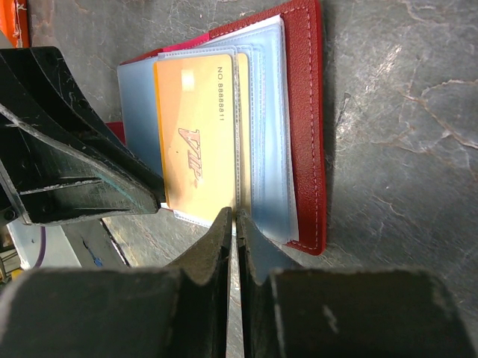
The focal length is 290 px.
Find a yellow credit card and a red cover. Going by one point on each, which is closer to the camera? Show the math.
Yellow credit card: pixel (195, 96), depth ≈ 14.7 cm
Red cover: pixel (301, 15), depth ≈ 10.7 cm
Comparison: 10.7 < 14.7
Closer: red cover
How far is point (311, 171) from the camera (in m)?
0.121
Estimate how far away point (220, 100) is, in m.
0.138
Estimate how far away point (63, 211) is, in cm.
18.4
